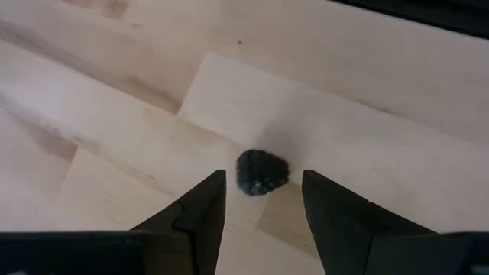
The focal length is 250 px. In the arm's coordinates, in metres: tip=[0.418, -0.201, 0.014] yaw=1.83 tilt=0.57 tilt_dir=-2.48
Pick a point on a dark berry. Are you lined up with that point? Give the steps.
Dark berry: pixel (261, 172)
Where the gripper would land: (271, 182)
Offset right in the image ≈ -0.004 m
Offset up in the image ≈ 0.005 m
Image right, in the arm's axes = (cos(yaw), sin(yaw)) = (cos(1.83), sin(1.83)) = (-0.256, 0.967)
Image up, in the arm's axes = (-sin(yaw), cos(yaw)) = (-0.967, -0.256)
Move = offset right * image right + offset up * image up = -0.004 * (-0.256, 0.967) + 0.005 * (-0.967, -0.256) = (-0.004, -0.005) m
Goal = tip + move = (0.418, -0.201) + (-0.004, -0.005) = (0.414, -0.206) m
Length of the move = sqrt((-0.004)^2 + (-0.005)^2) = 0.006 m
Lined up (within 0.02 m)? 0.006 < 0.02, so yes
